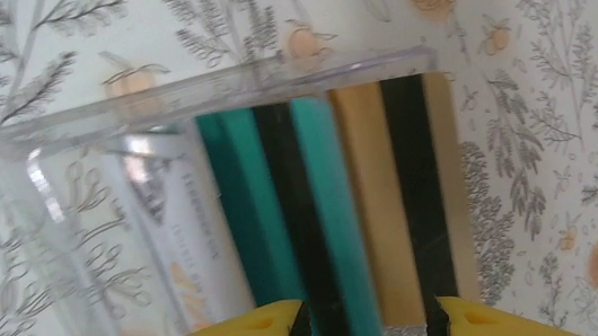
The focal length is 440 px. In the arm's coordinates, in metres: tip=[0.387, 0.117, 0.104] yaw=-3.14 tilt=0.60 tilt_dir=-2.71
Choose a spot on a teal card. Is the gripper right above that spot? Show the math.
Teal card: at (271, 220)
Where the gripper would land: (291, 251)
Offset right in the picture ≈ -0.004 m
Offset up in the picture ≈ 0.009 m
Picture right, in the arm's axes = (cos(yaw), sin(yaw)) = (cos(-3.14), sin(-3.14)) = (-1.000, -0.002)
Picture up, in the arm's axes = (-sin(yaw), cos(yaw)) = (0.002, -1.000)
Move = offset right · picture right + offset up · picture up = -0.004 · (-1.000, -0.002) + 0.009 · (0.002, -1.000) = (0.004, -0.009) m
Goal = tip + move = (0.387, 0.117) + (0.004, -0.009) = (0.391, 0.108) m
Length of the move = √(0.004² + (-0.009)²) = 0.010 m
Lined up (within 0.02 m)? 0.010 < 0.02, so yes
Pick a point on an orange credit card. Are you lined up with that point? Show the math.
Orange credit card: at (384, 209)
Where the gripper would land: (291, 251)
Offset right in the picture ≈ 0.030 m
Offset up in the picture ≈ 0.008 m
Picture right, in the arm's axes = (cos(yaw), sin(yaw)) = (cos(-3.14), sin(-3.14)) = (-1.000, -0.002)
Picture up, in the arm's axes = (-sin(yaw), cos(yaw)) = (0.002, -1.000)
Move = offset right · picture right + offset up · picture up = 0.030 · (-1.000, -0.002) + 0.008 · (0.002, -1.000) = (-0.030, -0.008) m
Goal = tip + move = (0.387, 0.117) + (-0.030, -0.008) = (0.357, 0.109) m
Length of the move = √((-0.030)² + (-0.008)²) = 0.031 m
Lined up (within 0.02 m)? 0.031 ≥ 0.02, so no
